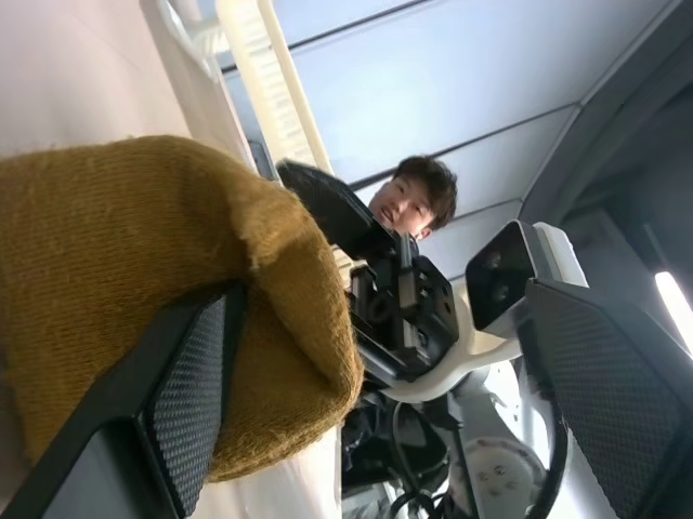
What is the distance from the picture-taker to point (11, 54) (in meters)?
0.15

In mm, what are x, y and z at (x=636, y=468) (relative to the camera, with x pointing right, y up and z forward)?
(44, -32, 64)

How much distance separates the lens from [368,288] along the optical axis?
0.669ft

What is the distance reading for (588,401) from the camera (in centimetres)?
7.6

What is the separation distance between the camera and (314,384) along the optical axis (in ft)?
0.33

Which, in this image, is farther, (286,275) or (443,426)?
(443,426)

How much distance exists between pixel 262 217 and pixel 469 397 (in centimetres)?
21.1

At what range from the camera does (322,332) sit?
0.325 ft

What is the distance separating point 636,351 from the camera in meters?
0.06

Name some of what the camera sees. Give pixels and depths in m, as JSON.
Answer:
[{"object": "person", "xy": [413, 201], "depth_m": 0.942}, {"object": "sock", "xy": [130, 228], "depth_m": 0.091}]

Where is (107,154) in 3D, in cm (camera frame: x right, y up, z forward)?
(-5.2, 2.3, 9.1)

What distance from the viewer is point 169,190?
0.306 ft

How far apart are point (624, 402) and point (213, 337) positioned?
0.231 ft

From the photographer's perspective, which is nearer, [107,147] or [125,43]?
[107,147]

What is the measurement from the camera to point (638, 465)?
0.208 ft

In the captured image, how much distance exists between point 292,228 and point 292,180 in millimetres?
103

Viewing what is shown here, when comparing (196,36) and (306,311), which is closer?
(306,311)

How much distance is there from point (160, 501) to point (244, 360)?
3.9cm
